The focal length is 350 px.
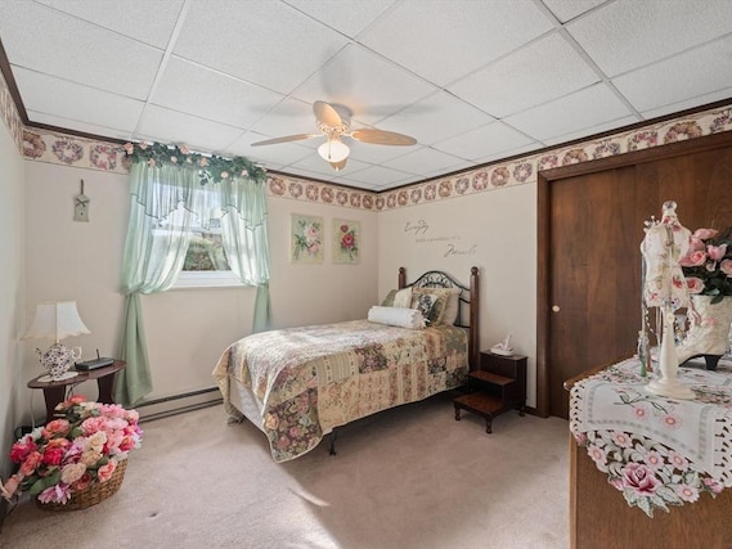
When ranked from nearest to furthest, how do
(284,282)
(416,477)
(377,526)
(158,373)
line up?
1. (377,526)
2. (416,477)
3. (158,373)
4. (284,282)

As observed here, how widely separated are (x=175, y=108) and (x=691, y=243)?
294 centimetres

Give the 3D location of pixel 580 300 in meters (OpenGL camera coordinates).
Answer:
(1.88, -0.23, -3.03)

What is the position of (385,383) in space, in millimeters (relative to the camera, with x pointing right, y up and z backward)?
(156, -896, -2829)

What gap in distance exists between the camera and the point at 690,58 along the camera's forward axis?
180cm

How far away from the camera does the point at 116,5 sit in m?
1.45

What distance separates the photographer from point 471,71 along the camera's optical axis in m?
1.92

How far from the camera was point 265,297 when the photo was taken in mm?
3749

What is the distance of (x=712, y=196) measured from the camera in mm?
2409

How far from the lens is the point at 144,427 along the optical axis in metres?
2.89

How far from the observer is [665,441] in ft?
3.54

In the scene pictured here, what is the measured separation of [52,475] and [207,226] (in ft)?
7.52

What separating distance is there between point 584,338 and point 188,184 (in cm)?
387

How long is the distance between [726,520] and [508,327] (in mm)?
2461

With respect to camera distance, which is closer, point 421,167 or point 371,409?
point 371,409

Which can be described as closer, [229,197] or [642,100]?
[642,100]

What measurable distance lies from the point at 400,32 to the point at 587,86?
49.7 inches

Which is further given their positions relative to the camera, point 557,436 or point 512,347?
point 512,347

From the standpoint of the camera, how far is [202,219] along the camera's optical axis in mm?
3422

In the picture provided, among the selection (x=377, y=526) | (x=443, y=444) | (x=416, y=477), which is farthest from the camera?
(x=443, y=444)

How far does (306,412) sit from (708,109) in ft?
11.1

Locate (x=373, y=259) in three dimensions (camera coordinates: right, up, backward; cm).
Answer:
(11, 22, -488)

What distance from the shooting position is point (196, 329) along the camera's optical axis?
341 centimetres
